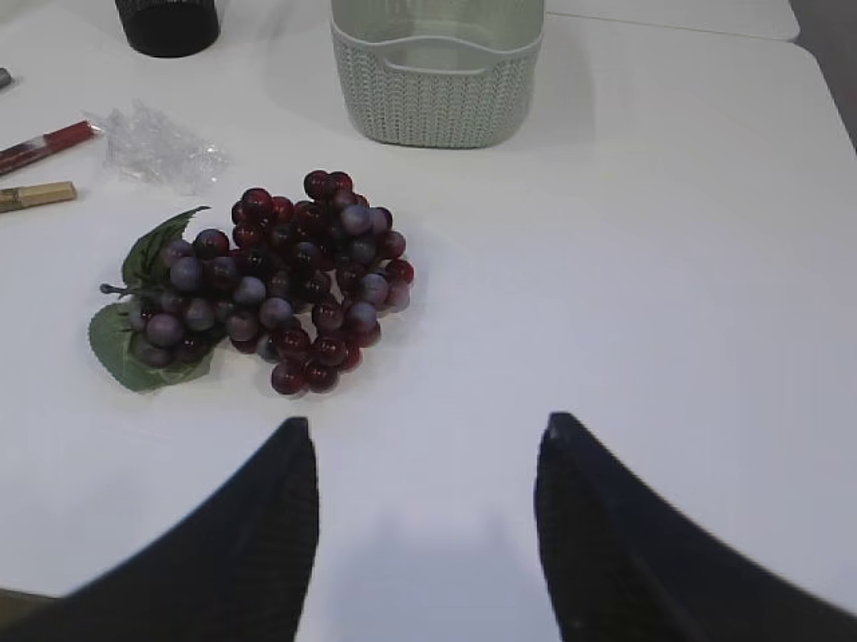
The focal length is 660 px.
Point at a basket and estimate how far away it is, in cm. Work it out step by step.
Pixel: (435, 80)
Endpoints: (339, 74), (533, 74)
Size in the image = 533 - 339 = 194 px
True size: about 13.8 cm
Depth = focal length * true size / size in the image = 660 * 13.8 / 194 = 46.9 cm
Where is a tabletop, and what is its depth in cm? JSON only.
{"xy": [643, 240], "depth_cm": 46.0}
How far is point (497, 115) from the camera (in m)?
0.481
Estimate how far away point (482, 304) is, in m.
0.418
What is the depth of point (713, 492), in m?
0.349
